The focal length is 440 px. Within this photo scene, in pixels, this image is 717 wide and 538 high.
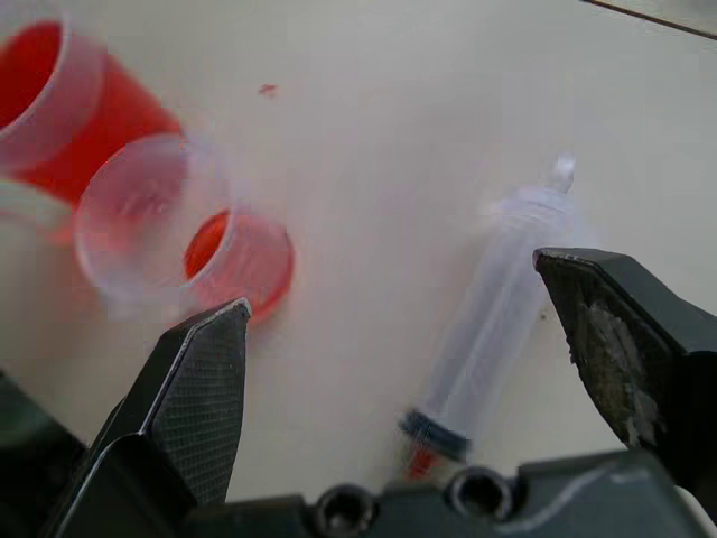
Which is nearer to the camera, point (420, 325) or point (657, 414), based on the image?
point (657, 414)

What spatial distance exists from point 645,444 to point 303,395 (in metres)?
0.181

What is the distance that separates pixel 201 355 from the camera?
0.079 m

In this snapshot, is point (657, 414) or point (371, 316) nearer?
point (657, 414)

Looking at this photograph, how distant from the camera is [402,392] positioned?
0.711 feet

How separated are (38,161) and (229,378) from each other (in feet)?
0.651

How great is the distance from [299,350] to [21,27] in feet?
0.747

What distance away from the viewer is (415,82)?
0.874ft

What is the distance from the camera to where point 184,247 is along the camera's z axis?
0.863ft

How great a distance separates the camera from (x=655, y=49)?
25.0cm

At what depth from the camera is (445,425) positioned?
20.4 centimetres

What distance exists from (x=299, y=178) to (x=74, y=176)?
0.392 ft

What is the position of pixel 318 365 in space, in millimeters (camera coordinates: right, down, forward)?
(-18, 51, 232)

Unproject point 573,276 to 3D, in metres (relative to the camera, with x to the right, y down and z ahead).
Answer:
(0.043, 0.001, 0.086)

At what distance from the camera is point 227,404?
0.085 m

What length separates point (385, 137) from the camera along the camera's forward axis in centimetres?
26.0

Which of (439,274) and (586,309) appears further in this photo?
(439,274)

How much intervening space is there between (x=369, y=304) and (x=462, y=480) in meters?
0.182

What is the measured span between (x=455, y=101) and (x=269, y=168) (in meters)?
0.117

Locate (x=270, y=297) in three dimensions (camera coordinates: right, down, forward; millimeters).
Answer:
(-46, 16, 245)

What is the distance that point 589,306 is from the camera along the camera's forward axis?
0.080 meters
